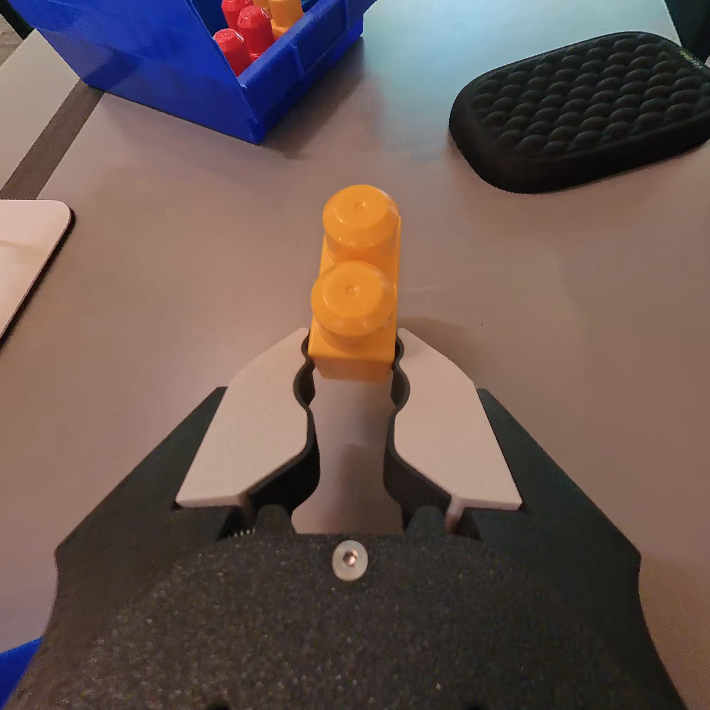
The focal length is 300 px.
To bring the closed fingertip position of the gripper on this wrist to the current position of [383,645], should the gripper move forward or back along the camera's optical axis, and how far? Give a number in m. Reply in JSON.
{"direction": "back", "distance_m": 0.103}

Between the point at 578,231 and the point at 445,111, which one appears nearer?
the point at 578,231

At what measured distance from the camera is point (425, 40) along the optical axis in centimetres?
30.1

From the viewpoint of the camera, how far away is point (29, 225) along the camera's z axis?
0.262m

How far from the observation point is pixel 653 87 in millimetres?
216

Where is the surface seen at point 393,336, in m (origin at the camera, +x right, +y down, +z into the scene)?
(0.014, -0.007, 0.108)

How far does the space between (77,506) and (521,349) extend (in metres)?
0.279

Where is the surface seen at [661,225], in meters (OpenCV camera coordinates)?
(0.203, -0.086, 0.198)

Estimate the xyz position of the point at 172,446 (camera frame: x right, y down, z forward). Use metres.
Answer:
(-0.044, 0.022, 0.072)

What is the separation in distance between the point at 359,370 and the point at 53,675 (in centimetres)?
9.9

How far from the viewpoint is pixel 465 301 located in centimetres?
19.4

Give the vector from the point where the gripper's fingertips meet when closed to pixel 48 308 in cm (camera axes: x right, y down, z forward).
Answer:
(-23.6, -2.7, 8.7)

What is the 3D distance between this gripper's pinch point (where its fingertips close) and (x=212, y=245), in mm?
165

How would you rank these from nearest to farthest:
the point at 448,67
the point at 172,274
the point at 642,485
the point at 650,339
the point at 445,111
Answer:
the point at 642,485
the point at 650,339
the point at 172,274
the point at 445,111
the point at 448,67

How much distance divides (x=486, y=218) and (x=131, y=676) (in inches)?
10.16

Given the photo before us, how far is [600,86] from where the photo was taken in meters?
0.221

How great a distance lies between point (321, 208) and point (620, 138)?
212mm

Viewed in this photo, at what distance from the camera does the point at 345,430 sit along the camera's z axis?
17.4 cm

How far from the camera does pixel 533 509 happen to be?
61 mm

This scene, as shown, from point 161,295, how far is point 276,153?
16.1 cm

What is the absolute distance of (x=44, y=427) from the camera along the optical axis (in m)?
0.195

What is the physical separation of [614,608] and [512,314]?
0.541 ft

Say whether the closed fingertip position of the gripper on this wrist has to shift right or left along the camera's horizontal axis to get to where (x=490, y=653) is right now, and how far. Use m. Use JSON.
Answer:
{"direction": "right", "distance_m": 0.019}

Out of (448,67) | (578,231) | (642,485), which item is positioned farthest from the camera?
(448,67)

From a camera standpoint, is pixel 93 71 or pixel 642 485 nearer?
pixel 642 485

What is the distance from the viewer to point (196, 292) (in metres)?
0.221

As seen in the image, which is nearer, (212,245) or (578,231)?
(578,231)
